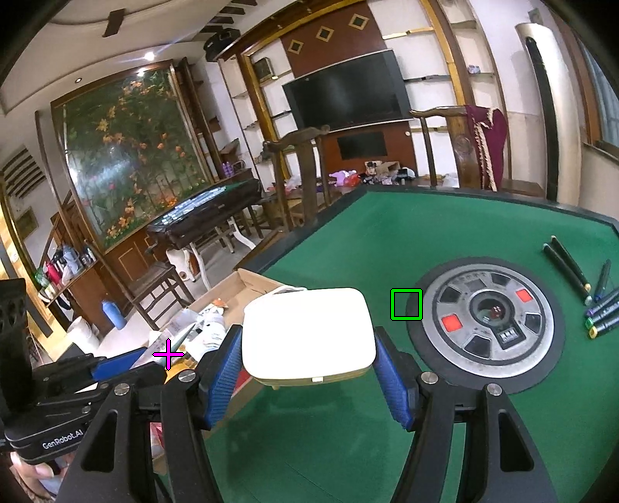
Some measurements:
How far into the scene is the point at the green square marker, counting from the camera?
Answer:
From where the picture was taken, the point at the green square marker is about 290 millimeters away.
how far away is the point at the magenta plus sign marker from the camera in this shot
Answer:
The z-distance from the camera to the point at the magenta plus sign marker is 143 millimeters.
